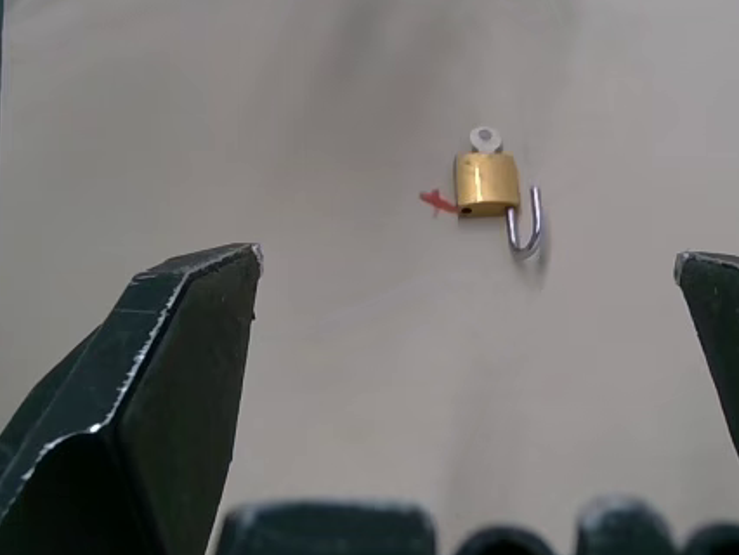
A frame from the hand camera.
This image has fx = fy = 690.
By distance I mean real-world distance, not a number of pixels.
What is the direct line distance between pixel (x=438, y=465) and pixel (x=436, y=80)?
6.2 in.

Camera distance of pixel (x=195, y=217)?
10.3 in.

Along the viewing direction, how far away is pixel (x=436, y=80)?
11.1 in.

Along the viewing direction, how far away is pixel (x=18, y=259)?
10.3 in.

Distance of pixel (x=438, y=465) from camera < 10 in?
Yes.

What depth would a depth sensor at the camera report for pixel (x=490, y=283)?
9.3 in.

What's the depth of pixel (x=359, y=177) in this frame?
10.3 in.

